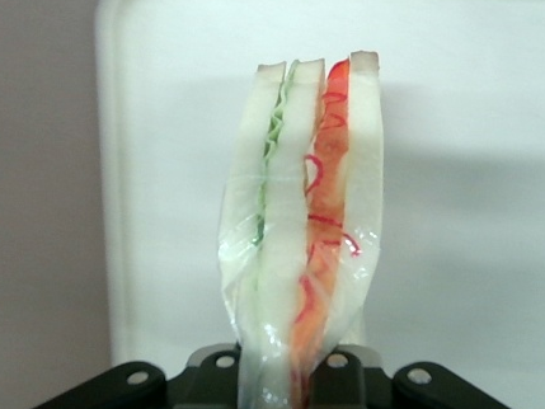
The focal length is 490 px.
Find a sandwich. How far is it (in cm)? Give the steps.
Location: (300, 248)
Endpoints: (217, 252), (377, 261)
Size in the image = sqrt((377 - 217)**2 + (261 - 252)**2) = 160 px
True size ~ 4.2 cm
Distance from the camera = focal length * true size / size in the image = 490 * 4.2 / 160 = 12.9 cm
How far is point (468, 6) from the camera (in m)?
0.248
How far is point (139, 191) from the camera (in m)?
0.274
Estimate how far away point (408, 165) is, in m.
0.265
